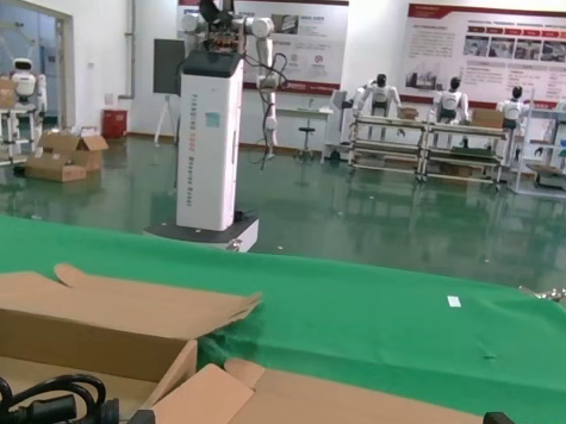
the point at [350, 149] to the point at [1, 267] depth separation - 563 cm
which nearer the point at [51, 257] vs the point at [411, 262] - The point at [51, 257]
the point at [156, 276] depth (from camera) - 72 cm
